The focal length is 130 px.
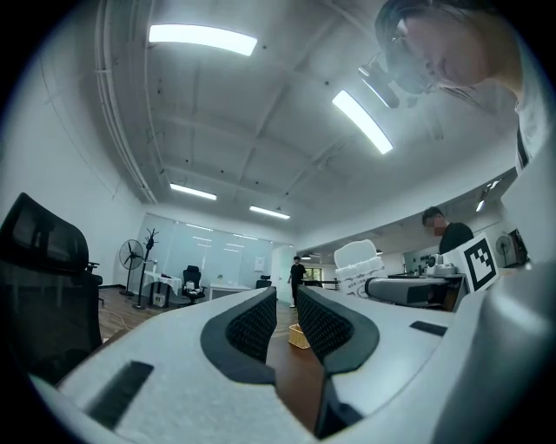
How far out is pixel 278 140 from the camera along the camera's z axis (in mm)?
2573

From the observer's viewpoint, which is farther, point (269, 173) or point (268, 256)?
point (268, 256)

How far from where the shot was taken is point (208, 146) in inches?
101.91

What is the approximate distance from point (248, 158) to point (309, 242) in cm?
334.4

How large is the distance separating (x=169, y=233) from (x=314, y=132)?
14.852 feet

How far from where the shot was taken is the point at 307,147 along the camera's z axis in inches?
105.98

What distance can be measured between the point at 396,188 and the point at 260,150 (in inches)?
127.76

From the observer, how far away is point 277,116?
81.44 inches

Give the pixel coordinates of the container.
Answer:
(361,264)

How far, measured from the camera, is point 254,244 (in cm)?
433.9

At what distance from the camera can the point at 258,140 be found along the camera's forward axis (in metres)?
2.47

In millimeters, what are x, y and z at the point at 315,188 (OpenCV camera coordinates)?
(1030, -1070, 4002)

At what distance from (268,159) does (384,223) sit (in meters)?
3.13

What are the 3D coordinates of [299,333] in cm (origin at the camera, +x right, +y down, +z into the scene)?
(8.3, 57.1, 55.3)

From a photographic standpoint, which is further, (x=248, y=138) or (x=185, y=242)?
(x=185, y=242)

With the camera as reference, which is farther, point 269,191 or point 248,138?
point 269,191

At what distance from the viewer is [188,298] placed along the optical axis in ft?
9.10

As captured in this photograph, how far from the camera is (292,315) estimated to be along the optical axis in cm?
318.9
